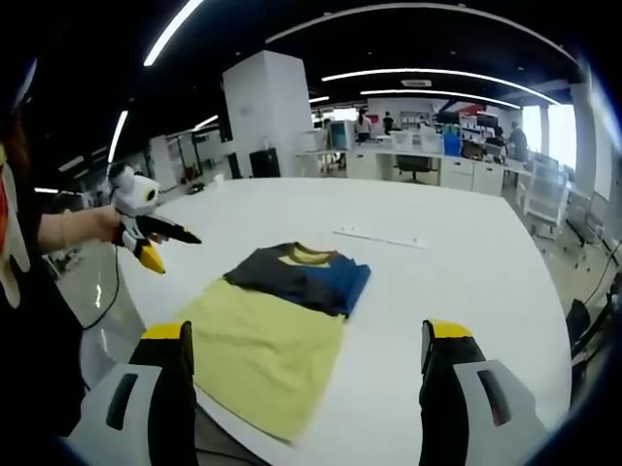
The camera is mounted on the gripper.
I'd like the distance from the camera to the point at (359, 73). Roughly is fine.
Approximately 384cm.
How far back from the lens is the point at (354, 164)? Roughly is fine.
Approximately 239cm.
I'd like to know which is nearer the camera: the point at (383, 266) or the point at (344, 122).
The point at (383, 266).
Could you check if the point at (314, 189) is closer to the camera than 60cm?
No.
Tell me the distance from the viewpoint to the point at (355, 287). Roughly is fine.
Approximately 39cm.
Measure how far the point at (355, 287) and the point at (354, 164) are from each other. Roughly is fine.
Approximately 227cm.
